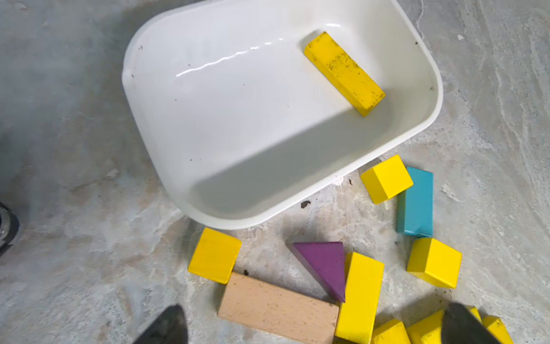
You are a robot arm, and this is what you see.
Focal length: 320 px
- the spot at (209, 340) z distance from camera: 26.0 centimeters
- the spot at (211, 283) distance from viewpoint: 26.8 centimeters
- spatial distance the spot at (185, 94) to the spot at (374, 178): 18.2 centimeters
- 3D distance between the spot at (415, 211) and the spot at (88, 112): 29.3 centimeters
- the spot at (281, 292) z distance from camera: 25.9 centimeters
